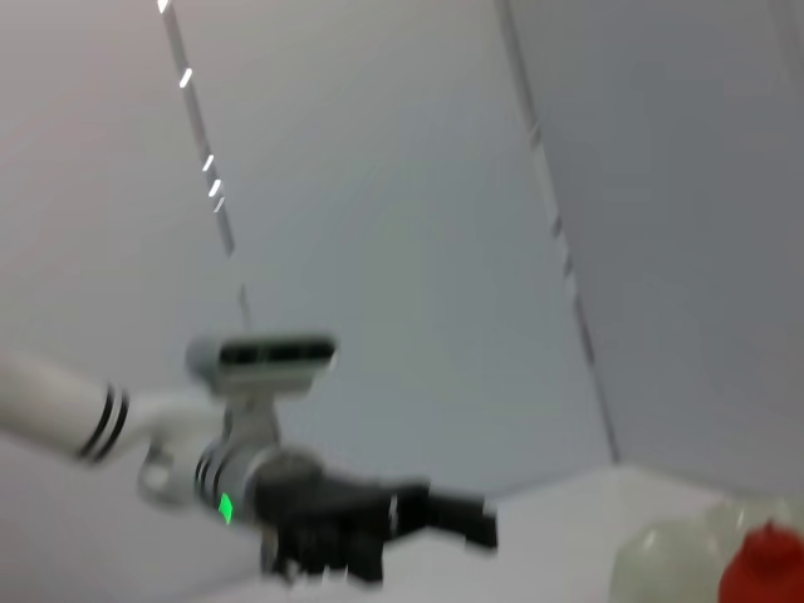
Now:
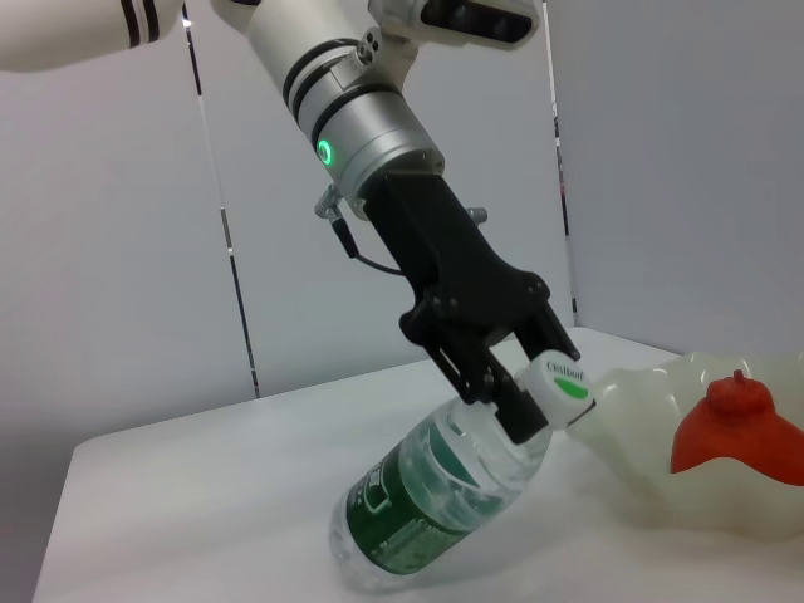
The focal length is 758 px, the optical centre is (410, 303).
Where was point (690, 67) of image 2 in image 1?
[689, 218]
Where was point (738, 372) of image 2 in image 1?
[769, 522]
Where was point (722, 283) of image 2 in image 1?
[752, 417]
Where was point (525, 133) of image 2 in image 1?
[545, 281]
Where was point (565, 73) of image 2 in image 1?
[576, 224]
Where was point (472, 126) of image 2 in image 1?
[494, 279]
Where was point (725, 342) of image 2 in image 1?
[764, 475]
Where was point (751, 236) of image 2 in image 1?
[772, 372]
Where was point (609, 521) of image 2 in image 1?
out of view
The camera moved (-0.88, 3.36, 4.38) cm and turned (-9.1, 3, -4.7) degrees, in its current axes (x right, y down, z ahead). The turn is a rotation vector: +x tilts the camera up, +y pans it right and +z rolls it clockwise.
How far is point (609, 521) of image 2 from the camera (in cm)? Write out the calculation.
Same point in image 1: out of view, so can't triangulate
Estimated depth ≈ 47.0 cm
